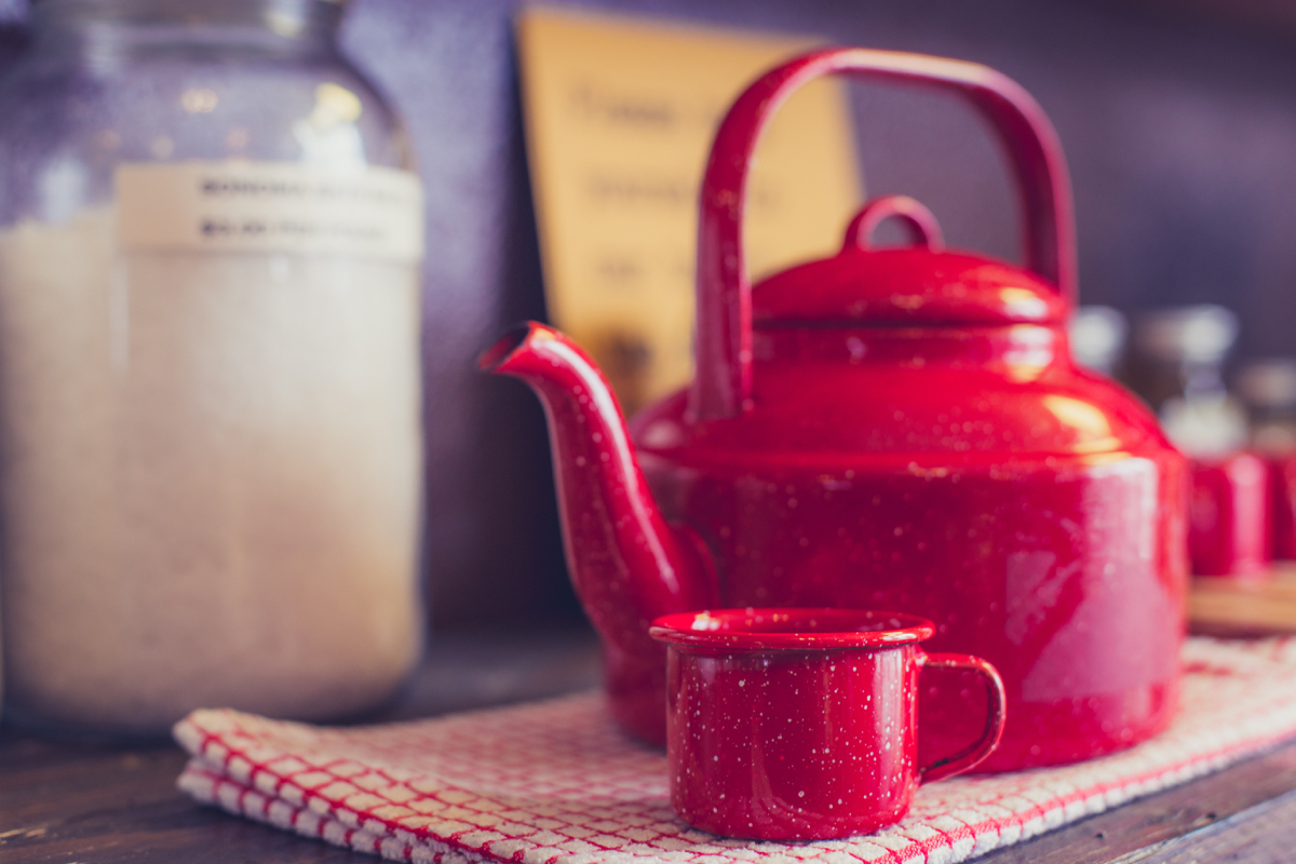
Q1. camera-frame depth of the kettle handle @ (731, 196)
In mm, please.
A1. 600 millimetres

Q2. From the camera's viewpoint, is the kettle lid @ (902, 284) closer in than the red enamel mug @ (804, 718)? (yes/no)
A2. no

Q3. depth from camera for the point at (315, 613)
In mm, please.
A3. 649 millimetres

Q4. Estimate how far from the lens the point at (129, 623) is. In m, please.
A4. 0.627 metres

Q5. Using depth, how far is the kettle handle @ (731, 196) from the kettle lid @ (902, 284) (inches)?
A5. 2.3 inches

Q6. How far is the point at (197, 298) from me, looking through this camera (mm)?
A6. 628 millimetres

